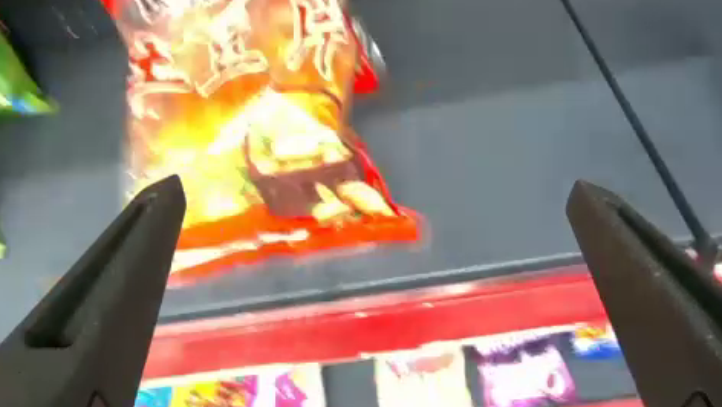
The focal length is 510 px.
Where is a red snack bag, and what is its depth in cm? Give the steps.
Position in the image: (222, 0)
Opposite edges: (130, 111), (353, 72)
Span in pixels = sqrt((353 - 130)^2 + (111 - 72)^2) = 226 px
Physical span ≈ 13.8 cm
Depth = focal length * physical span / span in pixels = 510 * 13.8 / 226 = 31.1 cm
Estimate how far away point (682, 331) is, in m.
0.083
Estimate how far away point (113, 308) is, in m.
0.090
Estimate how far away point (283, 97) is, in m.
0.279
